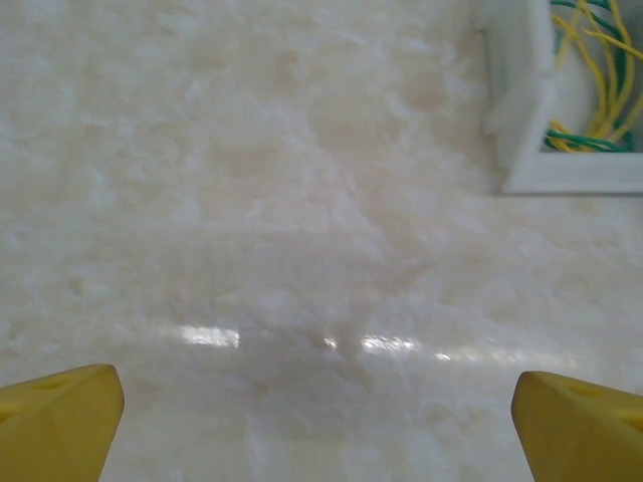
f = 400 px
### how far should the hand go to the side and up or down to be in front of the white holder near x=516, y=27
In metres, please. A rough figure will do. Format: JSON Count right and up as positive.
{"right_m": 0.13, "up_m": 0.09}

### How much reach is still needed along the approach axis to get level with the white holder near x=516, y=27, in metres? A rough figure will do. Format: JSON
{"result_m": 0.23}

